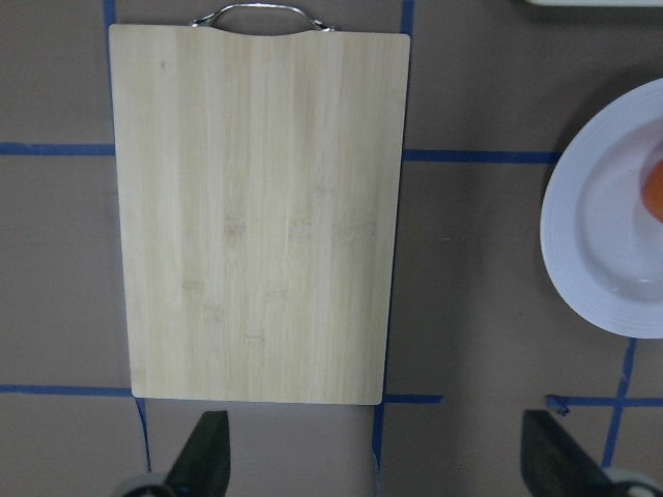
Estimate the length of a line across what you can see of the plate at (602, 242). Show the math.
Real size ~ 18.9 cm
Opposite edges: (601, 111), (601, 327)
Size in the image = 327 - 111 = 216 px
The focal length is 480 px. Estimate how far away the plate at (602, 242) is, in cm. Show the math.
Depth = focal length * real size / size in the image = 480 * 18.9 / 216 = 42.0 cm
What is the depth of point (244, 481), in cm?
50.8
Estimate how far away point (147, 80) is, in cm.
39.2
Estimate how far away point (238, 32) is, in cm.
39.1
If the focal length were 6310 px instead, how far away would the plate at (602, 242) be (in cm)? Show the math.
Depth = focal length * real size / size in the image = 6310 * 18.9 / 216 = 552.1 cm
